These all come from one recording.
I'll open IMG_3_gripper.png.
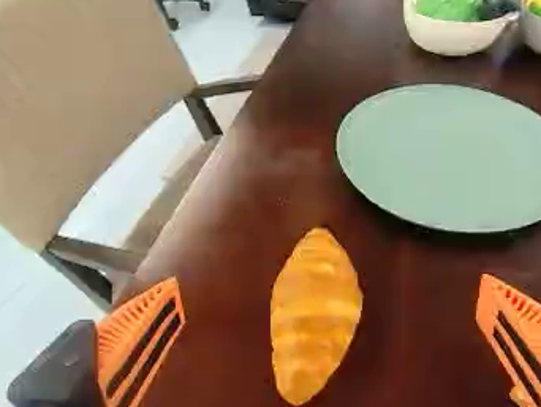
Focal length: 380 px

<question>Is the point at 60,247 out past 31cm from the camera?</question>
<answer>yes</answer>
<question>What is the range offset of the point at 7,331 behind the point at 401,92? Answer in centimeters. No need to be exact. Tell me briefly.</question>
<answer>Roughly 74cm farther from the camera.</answer>
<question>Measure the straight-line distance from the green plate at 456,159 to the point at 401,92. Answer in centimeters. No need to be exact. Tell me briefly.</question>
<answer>Looks like 13cm.</answer>
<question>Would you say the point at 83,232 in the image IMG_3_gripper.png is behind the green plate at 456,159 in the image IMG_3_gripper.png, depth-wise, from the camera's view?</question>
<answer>yes</answer>
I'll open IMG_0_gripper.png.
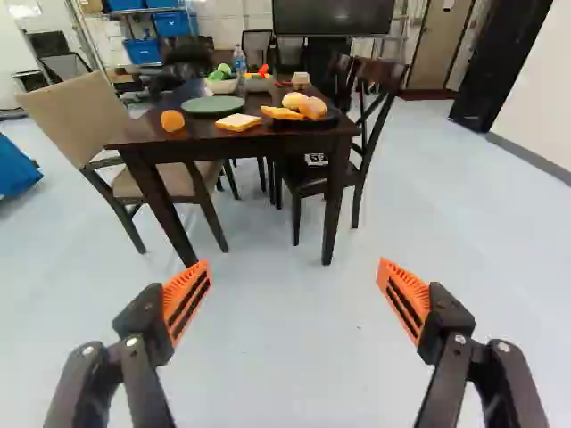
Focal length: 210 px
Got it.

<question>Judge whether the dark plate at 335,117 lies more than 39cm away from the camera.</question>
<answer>yes</answer>
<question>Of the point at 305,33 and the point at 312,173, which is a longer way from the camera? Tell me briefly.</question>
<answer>The more distant is the point at 305,33.</answer>
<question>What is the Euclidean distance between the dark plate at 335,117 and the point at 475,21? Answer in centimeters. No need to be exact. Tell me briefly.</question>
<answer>About 535cm apart.</answer>
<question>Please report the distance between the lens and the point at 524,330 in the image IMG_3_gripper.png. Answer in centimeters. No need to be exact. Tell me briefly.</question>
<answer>Depth: 12cm.</answer>
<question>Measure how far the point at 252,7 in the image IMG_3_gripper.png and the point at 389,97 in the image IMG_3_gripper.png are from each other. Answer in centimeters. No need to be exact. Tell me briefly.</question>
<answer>The distance is about 241cm.</answer>
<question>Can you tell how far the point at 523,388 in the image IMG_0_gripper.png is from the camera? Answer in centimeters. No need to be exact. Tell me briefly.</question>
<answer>I'd estimate 8cm.</answer>
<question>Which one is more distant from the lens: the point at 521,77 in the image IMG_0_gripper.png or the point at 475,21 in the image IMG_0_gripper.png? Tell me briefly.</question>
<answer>The point at 475,21 in the image IMG_0_gripper.png is the farther one.</answer>
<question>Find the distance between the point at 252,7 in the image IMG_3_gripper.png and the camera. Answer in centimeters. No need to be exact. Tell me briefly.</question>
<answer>I'd say 257cm.</answer>
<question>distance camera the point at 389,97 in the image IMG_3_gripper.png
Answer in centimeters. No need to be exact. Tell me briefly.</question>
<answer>Roughly 47cm.</answer>
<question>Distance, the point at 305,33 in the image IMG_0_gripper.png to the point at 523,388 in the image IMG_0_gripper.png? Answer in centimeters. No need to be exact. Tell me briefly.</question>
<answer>Around 422cm, point to point.</answer>
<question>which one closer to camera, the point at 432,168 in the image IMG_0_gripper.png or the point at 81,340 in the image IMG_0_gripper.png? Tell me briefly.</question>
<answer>The point at 81,340 in the image IMG_0_gripper.png is closer to the camera.</answer>
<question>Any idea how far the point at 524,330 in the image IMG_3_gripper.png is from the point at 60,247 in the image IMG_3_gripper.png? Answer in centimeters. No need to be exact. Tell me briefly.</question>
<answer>It's about 64cm.</answer>
